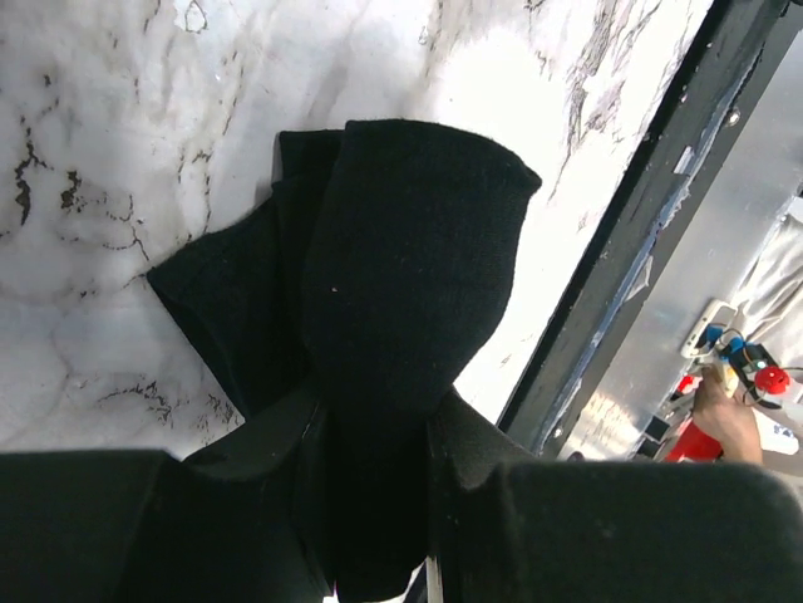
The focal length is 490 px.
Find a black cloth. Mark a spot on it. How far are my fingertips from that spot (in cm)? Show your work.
Where the fingertips would meet: pixel (383, 369), depth ~ 14.9 cm
Black cloth: pixel (366, 282), depth ~ 9.2 cm
Forward = object depth - fingertip depth = 9.2 - 14.9 = -5.7 cm
Right of the fingertips ~ -0.1 cm
Down from the fingertips ~ -2.3 cm
Total distance = sqrt(forward**2 + right**2 + down**2) = sqrt((-5.7)**2 + (-0.1)**2 + (-2.3)**2) = 6.1 cm
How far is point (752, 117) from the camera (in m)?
0.338
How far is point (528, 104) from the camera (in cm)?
16.3
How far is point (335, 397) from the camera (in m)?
0.100
